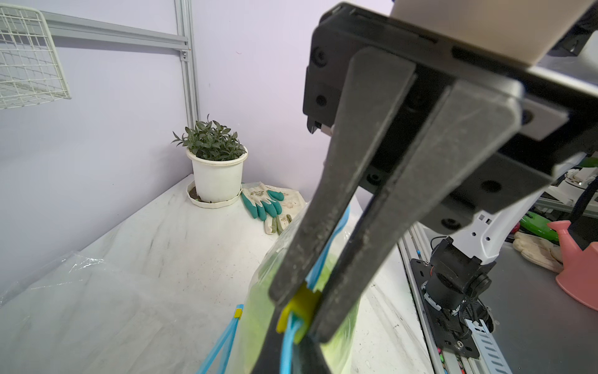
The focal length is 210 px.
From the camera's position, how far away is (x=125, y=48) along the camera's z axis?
469 millimetres

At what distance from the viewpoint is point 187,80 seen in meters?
0.661

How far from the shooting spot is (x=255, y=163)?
0.763 metres

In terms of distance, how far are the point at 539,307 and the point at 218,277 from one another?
73.2 cm

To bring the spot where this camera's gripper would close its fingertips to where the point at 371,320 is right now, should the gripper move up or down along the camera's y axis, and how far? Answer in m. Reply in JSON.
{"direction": "down", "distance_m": 0.196}

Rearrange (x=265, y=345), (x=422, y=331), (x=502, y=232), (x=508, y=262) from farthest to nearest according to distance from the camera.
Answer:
(x=508, y=262) → (x=422, y=331) → (x=502, y=232) → (x=265, y=345)

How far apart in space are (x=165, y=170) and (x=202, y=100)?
245 millimetres

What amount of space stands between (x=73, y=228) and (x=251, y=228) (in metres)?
0.374

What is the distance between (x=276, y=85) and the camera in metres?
0.638

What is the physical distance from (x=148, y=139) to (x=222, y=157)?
21.0 cm

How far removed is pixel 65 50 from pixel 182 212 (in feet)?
1.240

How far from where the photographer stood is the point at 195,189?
63.9cm

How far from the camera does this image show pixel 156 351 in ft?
1.046

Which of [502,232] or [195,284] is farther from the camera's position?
[195,284]

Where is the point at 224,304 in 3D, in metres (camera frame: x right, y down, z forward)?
(-0.130, 0.210, 0.391)

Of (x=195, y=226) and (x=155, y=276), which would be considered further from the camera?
(x=195, y=226)

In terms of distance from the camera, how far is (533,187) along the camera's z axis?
8.1 cm

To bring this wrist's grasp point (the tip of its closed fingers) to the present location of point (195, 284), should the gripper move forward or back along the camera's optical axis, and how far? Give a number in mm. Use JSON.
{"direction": "forward", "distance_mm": 320}

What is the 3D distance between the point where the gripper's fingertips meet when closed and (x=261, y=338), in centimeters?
3.7

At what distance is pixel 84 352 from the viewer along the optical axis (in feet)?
1.001

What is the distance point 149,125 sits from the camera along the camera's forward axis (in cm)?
57.1

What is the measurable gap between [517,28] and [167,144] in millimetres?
748

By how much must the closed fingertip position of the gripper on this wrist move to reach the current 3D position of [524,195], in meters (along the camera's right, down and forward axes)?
(0.093, -0.046, -0.010)

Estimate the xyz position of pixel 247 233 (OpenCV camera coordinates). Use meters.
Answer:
(-0.124, 0.122, 0.554)

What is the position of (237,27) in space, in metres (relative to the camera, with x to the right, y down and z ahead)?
(-0.161, -0.414, 0.592)

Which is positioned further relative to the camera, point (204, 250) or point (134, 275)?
point (204, 250)

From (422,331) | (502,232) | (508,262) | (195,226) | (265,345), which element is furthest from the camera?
(508,262)
